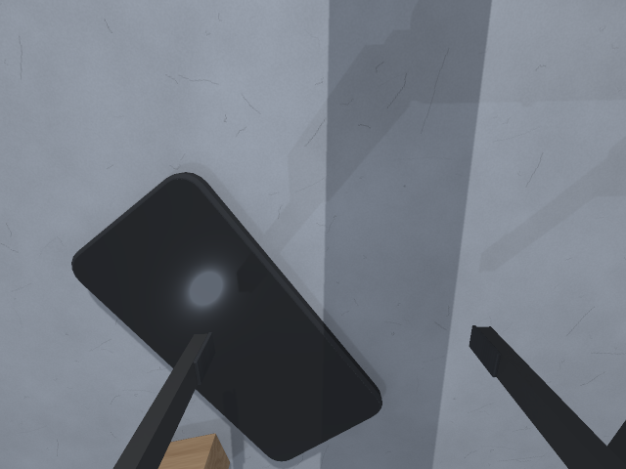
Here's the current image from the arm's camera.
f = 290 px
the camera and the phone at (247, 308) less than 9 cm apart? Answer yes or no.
no
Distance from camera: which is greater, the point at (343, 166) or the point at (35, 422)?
the point at (35, 422)
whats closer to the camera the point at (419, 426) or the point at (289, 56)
the point at (289, 56)
